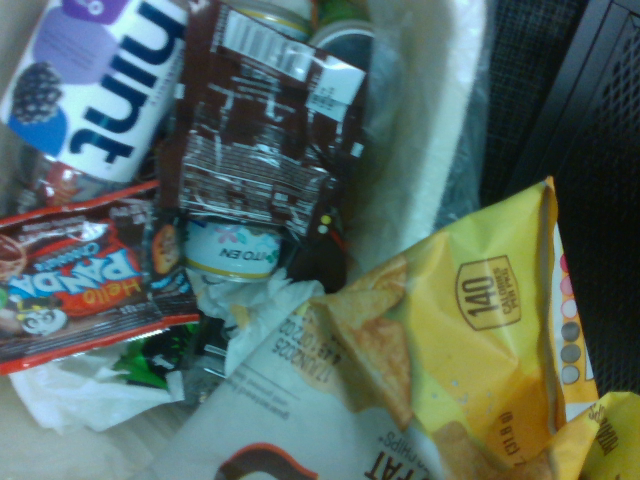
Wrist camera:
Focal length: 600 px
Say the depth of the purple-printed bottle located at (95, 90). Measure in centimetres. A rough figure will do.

29

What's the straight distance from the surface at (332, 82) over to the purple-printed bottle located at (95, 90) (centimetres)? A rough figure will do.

11

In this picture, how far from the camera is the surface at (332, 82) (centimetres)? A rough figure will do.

30

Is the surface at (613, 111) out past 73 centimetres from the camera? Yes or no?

No.

